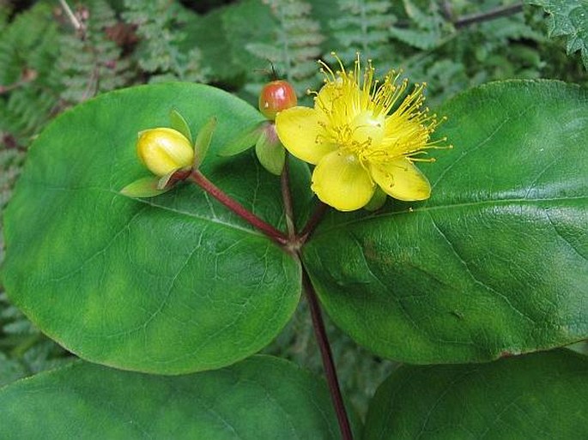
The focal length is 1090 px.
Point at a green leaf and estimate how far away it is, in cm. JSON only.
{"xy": [147, 245], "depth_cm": 19.0}
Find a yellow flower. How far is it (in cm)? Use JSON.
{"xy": [361, 138], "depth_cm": 18.2}
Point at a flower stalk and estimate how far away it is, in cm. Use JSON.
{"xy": [237, 207], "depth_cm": 18.7}
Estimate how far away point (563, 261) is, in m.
0.173
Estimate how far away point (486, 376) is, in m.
0.191
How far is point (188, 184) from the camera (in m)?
0.193
